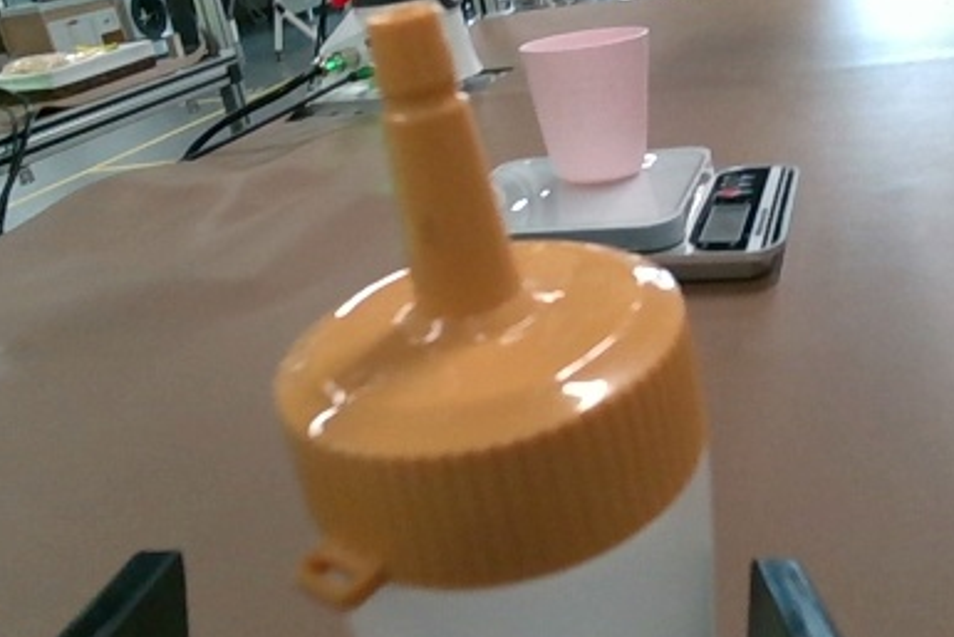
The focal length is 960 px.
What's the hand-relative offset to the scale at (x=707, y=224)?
To get to the scale at (x=707, y=224): 10.8 centimetres to the right, 1.8 centimetres up and 37.4 centimetres forward.
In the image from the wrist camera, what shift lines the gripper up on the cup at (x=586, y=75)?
About 4.1 centimetres to the right and 10.1 centimetres up.
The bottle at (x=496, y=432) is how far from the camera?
10.3 centimetres, roughly.
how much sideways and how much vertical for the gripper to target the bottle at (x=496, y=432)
0.6 centimetres to the right and 4.5 centimetres up.
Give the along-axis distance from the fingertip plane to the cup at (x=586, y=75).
39.3 centimetres or so.
